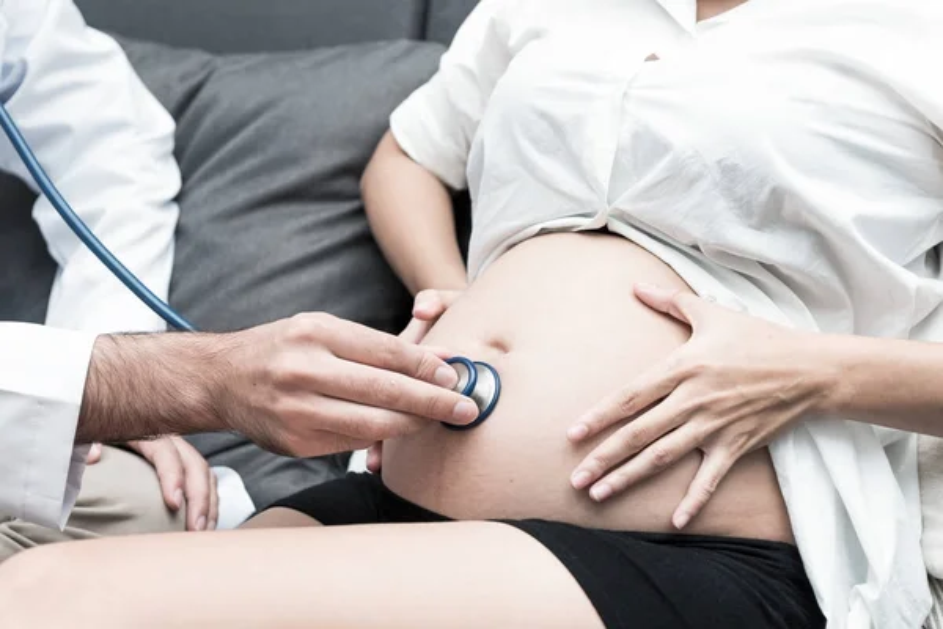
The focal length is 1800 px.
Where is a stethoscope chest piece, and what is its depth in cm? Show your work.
Location: (477, 389)
Endpoints: (473, 362), (478, 425)
Size in the image = sqrt((478 - 473)^2 + (425 - 362)^2) = 63 px
True size: about 4.1 cm
Distance from the camera = focal length * true size / size in the image = 1800 * 4.1 / 63 = 117.1 cm
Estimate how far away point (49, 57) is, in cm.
158.9
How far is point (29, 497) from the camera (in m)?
1.164
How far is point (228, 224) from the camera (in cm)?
161.6
